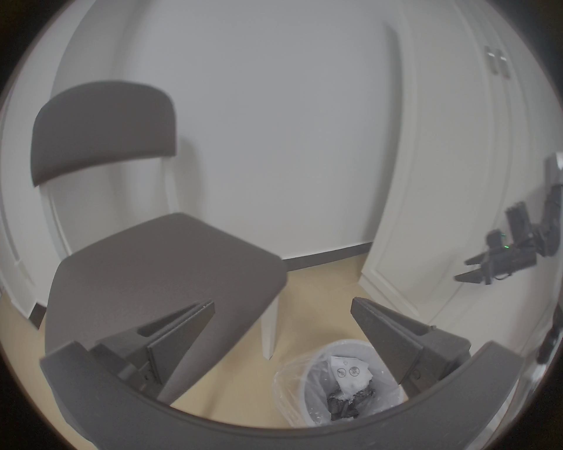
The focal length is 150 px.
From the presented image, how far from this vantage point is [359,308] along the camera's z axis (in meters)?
0.08

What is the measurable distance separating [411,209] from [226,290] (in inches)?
24.41

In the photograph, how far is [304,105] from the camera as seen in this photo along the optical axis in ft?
1.57

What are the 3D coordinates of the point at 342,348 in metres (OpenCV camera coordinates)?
(0.137, 0.276, 0.269)

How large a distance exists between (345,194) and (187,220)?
0.69 m

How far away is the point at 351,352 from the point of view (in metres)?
0.27

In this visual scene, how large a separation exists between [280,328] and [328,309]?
23.6cm

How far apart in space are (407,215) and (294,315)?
0.60m

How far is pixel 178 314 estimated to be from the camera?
6.3 cm

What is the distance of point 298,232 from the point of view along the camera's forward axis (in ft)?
2.40

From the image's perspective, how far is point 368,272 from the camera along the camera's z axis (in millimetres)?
668

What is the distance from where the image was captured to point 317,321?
560 mm

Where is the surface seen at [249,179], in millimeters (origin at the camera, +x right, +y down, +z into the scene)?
(-121, -175, 548)

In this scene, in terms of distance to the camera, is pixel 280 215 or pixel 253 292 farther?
pixel 280 215

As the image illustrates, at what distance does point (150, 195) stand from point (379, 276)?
99.6cm

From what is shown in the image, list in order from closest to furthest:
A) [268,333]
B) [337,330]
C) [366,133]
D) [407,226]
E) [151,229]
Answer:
[151,229] < [268,333] < [407,226] < [337,330] < [366,133]

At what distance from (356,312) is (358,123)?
779 millimetres

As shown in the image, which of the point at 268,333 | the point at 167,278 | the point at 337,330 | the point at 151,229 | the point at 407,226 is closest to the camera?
the point at 167,278

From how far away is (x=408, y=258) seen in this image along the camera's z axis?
1.523 ft

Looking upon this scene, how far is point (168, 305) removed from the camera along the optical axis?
13.7 cm

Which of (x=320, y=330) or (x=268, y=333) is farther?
(x=320, y=330)

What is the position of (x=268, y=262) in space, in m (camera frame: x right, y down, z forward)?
(-0.021, 0.056, 0.230)
